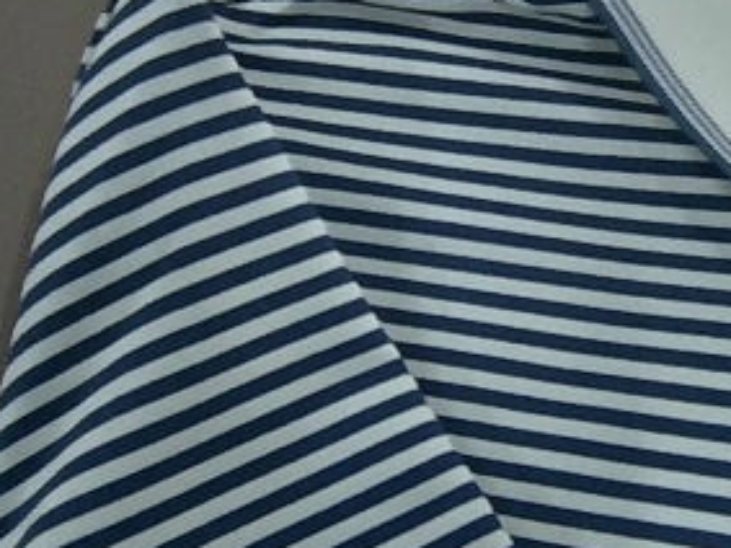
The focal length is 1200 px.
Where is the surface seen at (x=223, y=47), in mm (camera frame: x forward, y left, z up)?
(225, 26, 42)

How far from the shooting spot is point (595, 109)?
0.23 m

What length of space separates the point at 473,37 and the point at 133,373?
95 mm

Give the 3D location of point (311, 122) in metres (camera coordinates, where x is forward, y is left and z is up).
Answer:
(0.236, 0.011, 0.030)

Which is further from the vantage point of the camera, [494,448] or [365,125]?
[365,125]

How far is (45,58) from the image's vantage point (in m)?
0.25

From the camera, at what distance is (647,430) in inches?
8.25

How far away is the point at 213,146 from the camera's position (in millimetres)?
218

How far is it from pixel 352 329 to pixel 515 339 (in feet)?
0.10

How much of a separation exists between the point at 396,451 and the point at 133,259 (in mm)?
58

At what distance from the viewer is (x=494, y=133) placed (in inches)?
9.20

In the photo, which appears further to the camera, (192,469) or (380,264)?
(380,264)

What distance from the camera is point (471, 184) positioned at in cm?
23.0

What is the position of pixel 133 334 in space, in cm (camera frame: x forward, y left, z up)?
(20.9, 4.0, -1.0)

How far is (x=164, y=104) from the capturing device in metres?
0.22

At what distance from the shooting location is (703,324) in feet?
0.71

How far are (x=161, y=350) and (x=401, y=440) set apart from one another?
0.04 m

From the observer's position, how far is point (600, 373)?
21.4 centimetres

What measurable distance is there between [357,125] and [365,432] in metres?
0.07

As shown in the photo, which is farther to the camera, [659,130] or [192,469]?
[659,130]

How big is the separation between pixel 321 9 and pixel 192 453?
0.10 m
